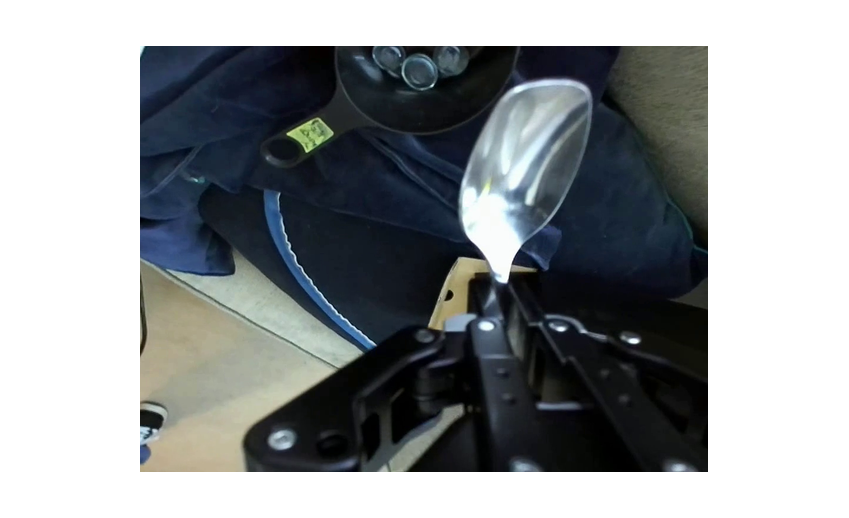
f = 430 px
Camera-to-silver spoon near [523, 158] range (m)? ~0.150 metres
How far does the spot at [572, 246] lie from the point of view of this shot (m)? ~0.340 metres
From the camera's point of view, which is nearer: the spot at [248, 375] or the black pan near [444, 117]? The black pan near [444, 117]
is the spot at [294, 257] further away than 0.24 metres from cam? Yes
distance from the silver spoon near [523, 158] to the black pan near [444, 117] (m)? ~0.108 metres
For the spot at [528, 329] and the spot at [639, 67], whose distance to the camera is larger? The spot at [639, 67]
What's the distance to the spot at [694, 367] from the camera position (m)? ~0.108 metres
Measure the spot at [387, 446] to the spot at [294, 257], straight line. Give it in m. ~0.308 metres
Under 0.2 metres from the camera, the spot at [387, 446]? Yes
